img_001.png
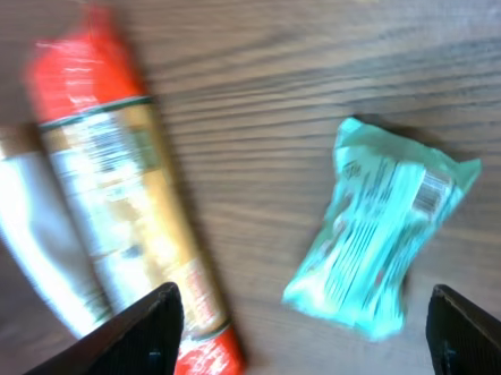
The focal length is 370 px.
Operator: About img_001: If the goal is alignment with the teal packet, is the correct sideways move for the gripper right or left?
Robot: right
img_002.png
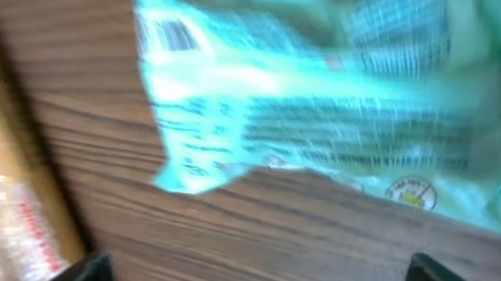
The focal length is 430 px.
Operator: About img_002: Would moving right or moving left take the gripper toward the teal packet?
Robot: right
